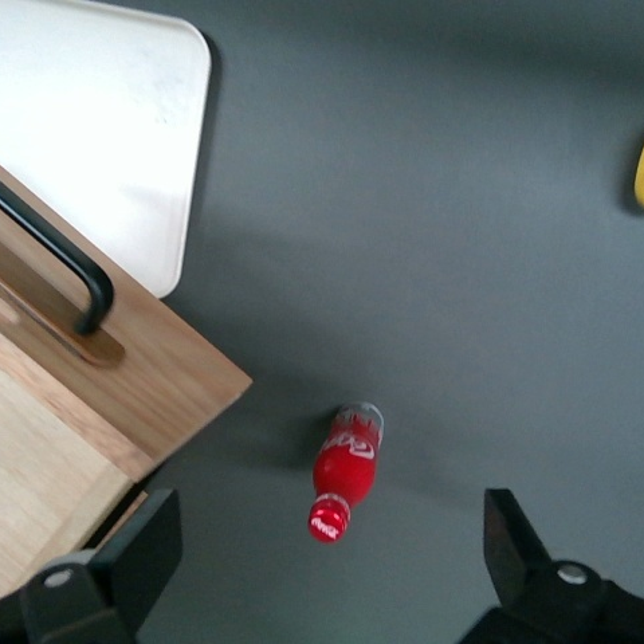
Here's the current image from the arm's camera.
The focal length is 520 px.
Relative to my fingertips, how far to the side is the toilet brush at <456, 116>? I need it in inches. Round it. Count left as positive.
not in the image
